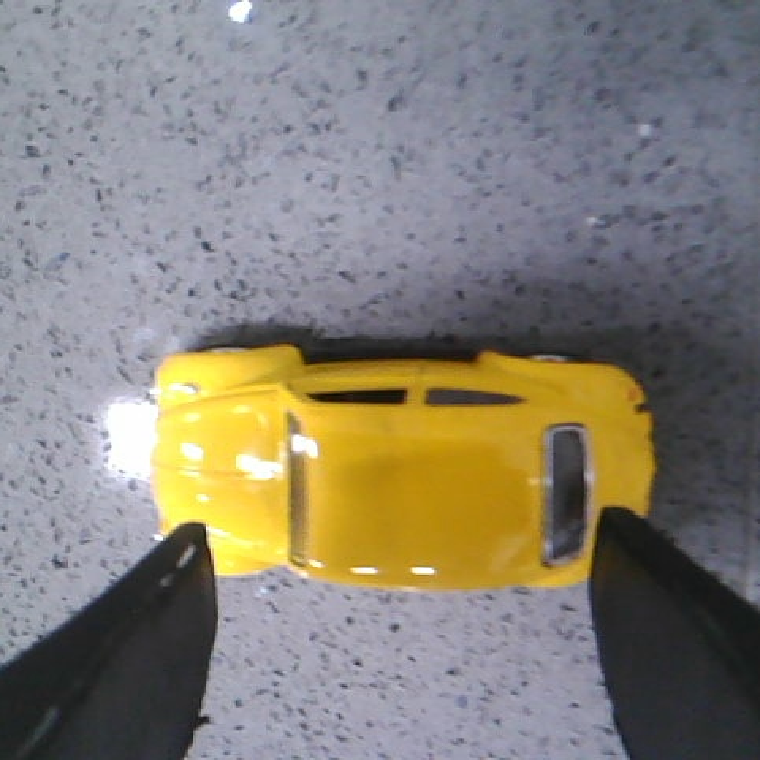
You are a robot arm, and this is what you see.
Input: How much lateral travel brings the tool tip in line with the yellow beetle? (in mm)
Output: That's 5 millimeters to the left.
Input: Along the approach axis, how far is the yellow beetle ahead of the jaws? (in mm)
Output: Looks like 28 millimeters.
